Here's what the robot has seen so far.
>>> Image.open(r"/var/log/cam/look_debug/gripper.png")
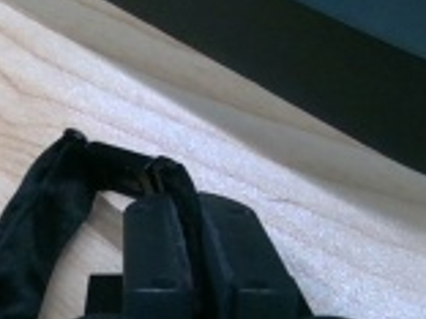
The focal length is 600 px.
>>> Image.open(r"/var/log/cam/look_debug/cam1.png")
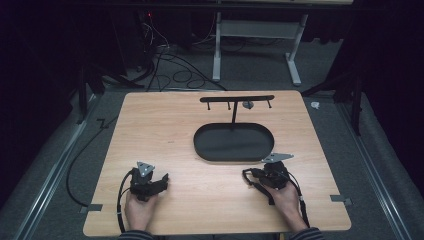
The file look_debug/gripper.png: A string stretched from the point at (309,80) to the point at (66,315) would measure seven centimetres.
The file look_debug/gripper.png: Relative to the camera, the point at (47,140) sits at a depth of thirteen centimetres.
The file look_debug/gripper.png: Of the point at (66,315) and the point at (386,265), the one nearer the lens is the point at (66,315).
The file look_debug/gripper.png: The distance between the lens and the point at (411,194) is thirteen centimetres.
